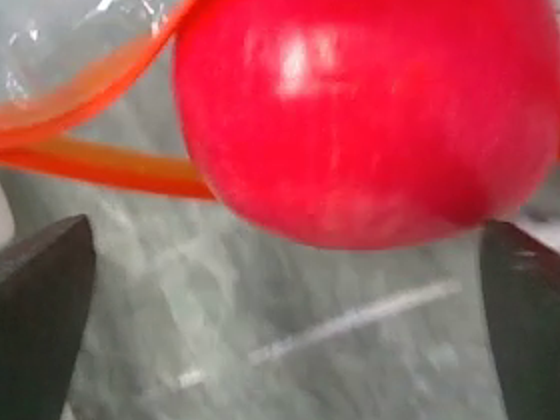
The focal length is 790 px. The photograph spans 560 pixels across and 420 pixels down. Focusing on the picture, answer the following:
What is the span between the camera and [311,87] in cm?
12.9

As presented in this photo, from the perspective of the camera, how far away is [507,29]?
130mm

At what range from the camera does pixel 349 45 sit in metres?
0.127

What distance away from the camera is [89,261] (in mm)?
148

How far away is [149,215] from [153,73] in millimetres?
41

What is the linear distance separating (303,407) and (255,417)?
0.59 inches

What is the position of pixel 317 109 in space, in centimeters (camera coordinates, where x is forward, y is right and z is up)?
(13.0, 0.6, 1.7)

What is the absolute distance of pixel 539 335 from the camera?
109 mm

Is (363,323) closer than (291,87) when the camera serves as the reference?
No

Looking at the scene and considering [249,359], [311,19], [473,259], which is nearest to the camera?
[311,19]

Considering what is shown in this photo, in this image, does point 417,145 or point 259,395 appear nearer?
point 417,145

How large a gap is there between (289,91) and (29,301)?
52mm

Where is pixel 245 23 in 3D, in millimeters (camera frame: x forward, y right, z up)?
(132, -6, 32)

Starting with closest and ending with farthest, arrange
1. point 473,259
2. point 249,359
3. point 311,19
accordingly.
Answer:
point 311,19, point 473,259, point 249,359

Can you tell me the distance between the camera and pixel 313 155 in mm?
134

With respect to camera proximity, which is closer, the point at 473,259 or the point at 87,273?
the point at 87,273

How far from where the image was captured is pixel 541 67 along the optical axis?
5.31 inches

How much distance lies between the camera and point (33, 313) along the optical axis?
11.9 cm

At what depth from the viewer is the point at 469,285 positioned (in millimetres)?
200

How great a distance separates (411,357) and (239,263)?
53 mm

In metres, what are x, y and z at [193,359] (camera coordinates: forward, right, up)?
(0.232, -0.025, -0.042)

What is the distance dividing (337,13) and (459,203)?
4.1cm
